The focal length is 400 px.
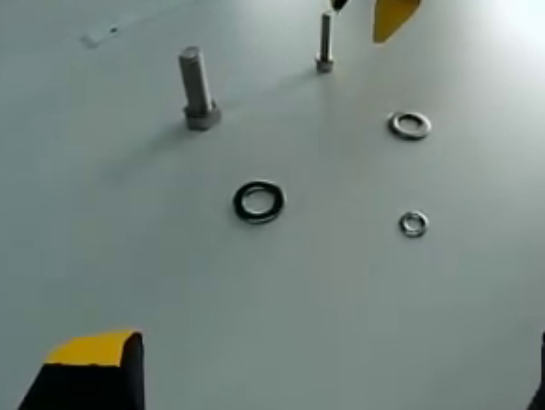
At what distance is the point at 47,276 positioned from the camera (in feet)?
0.774

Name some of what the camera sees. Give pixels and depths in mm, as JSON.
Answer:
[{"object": "dark large washer", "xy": [261, 201], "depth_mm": 266}, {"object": "thin small bolt", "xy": [324, 45], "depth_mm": 347}, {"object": "large upright bolt", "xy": [199, 88], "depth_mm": 297}, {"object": "small washer", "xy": [411, 225], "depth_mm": 244}, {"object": "silver washer", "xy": [411, 124], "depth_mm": 306}]

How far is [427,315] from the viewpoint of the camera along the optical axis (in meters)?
0.204

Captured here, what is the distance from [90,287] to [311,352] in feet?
0.462

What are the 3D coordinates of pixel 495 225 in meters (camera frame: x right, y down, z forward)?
(0.148, 0.017, 0.236)

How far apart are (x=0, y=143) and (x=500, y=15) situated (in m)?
0.660

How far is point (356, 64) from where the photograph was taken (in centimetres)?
37.1

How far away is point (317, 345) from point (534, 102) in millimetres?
317

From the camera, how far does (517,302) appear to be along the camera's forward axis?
0.199 m

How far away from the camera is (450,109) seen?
31.8 centimetres

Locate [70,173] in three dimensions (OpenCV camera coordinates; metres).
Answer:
(-0.168, -0.022, 0.297)

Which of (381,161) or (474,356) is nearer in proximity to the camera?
(474,356)

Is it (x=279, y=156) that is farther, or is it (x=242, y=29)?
(x=242, y=29)

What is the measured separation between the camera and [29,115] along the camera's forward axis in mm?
359

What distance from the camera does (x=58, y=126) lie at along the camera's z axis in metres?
0.340

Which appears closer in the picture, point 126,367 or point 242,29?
point 126,367

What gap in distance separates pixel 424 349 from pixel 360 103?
21.5 cm

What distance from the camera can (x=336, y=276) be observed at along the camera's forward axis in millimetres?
226
